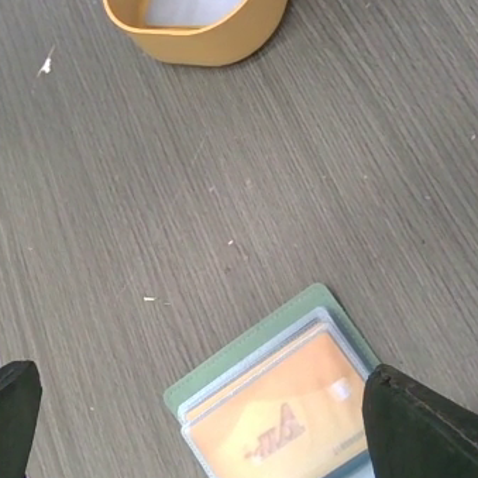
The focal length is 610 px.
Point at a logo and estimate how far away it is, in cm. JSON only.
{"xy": [288, 430], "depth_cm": 28.6}
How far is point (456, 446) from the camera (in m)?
0.095
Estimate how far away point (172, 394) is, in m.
0.334
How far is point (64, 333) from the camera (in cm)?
37.2
